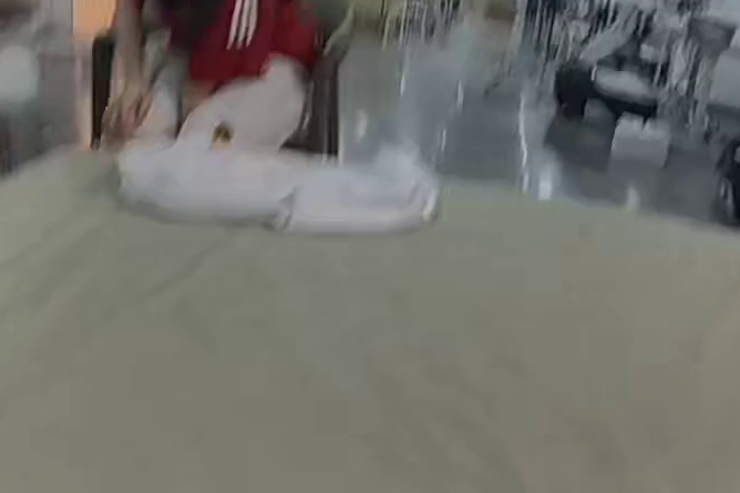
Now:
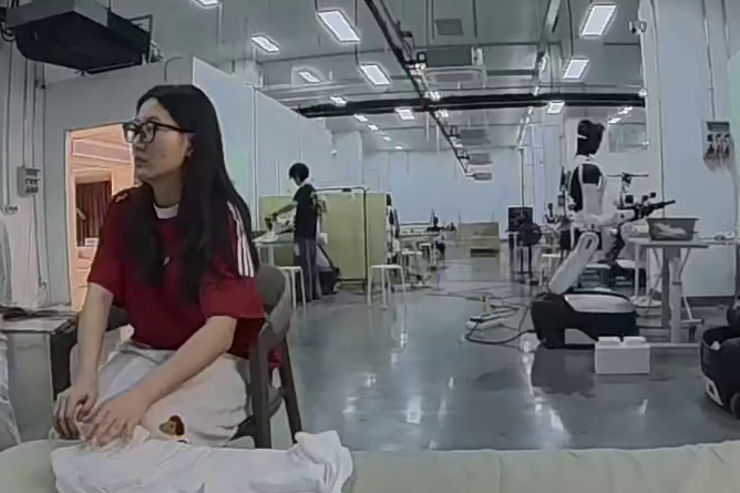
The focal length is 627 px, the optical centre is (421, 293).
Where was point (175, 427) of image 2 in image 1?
[223, 134]
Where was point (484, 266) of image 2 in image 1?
[497, 28]
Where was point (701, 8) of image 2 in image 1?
out of view
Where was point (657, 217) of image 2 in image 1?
[700, 16]
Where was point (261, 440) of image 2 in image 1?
[321, 154]
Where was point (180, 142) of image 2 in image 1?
moved
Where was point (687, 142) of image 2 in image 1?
out of view
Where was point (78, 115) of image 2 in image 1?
out of view
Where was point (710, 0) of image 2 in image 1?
out of view
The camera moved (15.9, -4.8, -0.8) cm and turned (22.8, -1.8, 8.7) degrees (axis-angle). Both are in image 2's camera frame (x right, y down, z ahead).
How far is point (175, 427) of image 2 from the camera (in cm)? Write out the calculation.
Same point in image 1: (223, 134)
Lens distortion: too large to triangulate
Depth by eye ≈ 110.5 cm
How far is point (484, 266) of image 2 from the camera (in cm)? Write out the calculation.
Same point in image 1: (497, 28)
Lens distortion: too large to triangulate
Depth by eye ≈ 702.3 cm
